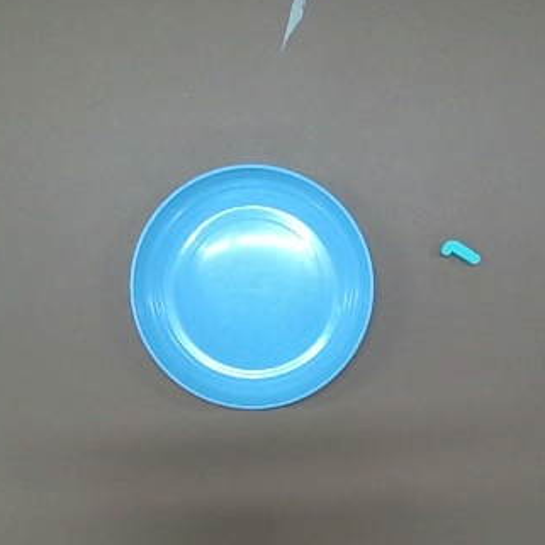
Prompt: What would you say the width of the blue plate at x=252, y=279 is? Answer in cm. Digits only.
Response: 19.5

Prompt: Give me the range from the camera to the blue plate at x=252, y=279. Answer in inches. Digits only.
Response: 21.6

